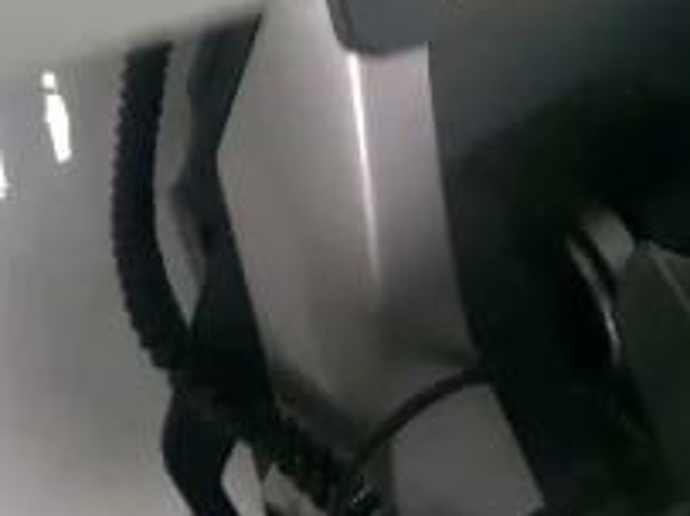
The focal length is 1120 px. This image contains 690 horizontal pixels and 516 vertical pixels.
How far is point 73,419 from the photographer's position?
0.645 m

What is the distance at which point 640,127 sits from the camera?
49.5 cm

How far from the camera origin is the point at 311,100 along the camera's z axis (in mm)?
437

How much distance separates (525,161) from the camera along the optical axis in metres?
0.473

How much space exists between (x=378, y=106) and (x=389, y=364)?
103 mm

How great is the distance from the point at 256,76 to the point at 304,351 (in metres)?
0.115

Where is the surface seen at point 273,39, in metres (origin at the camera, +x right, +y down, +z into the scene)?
(-0.029, -0.083, 0.435)

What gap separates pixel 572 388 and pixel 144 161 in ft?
0.675

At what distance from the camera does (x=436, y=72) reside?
444 millimetres

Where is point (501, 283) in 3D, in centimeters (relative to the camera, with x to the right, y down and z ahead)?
(6.1, 1.1, 47.7)

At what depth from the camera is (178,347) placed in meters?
0.473

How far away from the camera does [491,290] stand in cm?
47.4

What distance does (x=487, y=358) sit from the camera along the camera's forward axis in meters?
0.473

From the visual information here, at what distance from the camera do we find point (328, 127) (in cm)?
43.8

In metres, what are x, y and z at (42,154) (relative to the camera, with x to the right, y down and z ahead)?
(-0.166, -0.057, 0.599)

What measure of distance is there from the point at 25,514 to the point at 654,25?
43.5 cm
